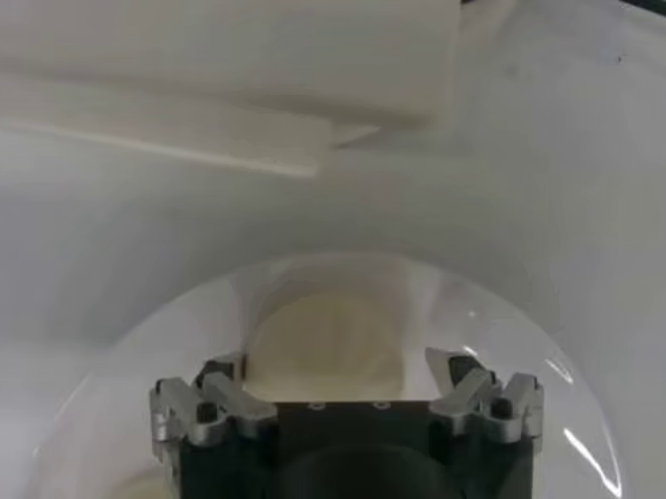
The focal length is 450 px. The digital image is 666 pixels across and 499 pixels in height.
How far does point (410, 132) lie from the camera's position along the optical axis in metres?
0.256

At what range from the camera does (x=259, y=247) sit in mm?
237

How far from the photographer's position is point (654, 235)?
0.281 metres

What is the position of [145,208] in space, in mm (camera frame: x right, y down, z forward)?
(-97, -21, 229)

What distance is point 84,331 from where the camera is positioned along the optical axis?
0.220 m

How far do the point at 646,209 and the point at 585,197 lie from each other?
4.3cm

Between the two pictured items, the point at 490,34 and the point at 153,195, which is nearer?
the point at 153,195

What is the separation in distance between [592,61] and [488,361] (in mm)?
193

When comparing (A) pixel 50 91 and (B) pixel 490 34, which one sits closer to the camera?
(A) pixel 50 91

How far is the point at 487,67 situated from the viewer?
0.266 m

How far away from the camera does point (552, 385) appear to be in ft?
0.821

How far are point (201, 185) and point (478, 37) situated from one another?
182 mm

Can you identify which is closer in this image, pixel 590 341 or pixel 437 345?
pixel 437 345

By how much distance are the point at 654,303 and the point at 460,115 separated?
0.167 m

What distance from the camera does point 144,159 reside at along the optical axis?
0.755 feet

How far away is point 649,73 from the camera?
0.284 metres

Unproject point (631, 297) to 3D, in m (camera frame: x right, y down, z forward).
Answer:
(0.182, 0.029, 0.276)

